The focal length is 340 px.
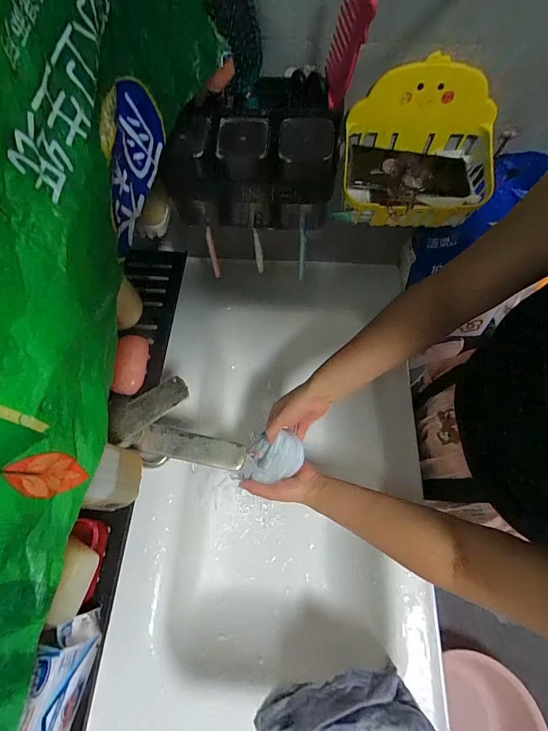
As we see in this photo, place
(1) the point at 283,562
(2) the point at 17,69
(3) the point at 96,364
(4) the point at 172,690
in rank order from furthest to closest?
(1) the point at 283,562 → (4) the point at 172,690 → (3) the point at 96,364 → (2) the point at 17,69

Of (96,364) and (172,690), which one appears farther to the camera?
(172,690)

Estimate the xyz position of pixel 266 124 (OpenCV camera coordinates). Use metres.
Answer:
(-0.009, -0.283, 0.401)

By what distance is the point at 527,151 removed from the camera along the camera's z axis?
1.541 ft

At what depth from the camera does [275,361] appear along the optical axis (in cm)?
74.8

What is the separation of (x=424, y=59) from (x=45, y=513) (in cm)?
56.8

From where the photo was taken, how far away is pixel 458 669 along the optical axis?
3.328ft

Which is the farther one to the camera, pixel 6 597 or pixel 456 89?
pixel 456 89

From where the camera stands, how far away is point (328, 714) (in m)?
0.383

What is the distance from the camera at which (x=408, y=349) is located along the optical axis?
448 millimetres

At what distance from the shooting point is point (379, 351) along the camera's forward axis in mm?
456

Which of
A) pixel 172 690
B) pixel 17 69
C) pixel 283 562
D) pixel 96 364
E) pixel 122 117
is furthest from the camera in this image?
pixel 283 562

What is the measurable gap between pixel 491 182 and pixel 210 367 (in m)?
0.558

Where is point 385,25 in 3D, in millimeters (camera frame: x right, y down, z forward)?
(115, -351, 352)

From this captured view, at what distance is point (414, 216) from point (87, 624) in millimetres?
602

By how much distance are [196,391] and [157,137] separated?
489 millimetres

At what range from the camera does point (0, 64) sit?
15.3cm

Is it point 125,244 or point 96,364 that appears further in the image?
point 125,244

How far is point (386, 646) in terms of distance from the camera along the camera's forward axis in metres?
0.472

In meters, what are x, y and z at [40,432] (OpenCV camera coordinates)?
(-0.125, 0.036, 0.182)

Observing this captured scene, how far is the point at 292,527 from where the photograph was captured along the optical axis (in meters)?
0.643

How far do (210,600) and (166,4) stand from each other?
75.3 centimetres

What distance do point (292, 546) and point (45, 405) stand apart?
566mm
